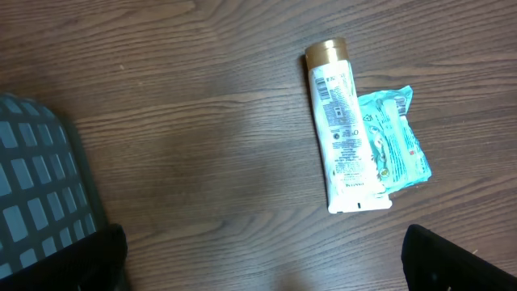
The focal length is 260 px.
(1) In the camera on the hand, the gold cap @ [327, 52] is how much up or down from the gripper center line? Roughly is fine.
Solution: Up: 4 cm.
(2) Would you need to slide right to line up with the teal packet @ [399, 157]? Reply YES or NO.
Solution: YES.
(3) How far does the TCP still need to travel forward to reach the level of the teal packet @ [399, 157]? Roughly is fine.
Solution: 21 cm.
(4) Give me the side offset to the gold cap @ [327, 52], measured from the fingertips. Roughly is fine.
Solution: Right: 8 cm.
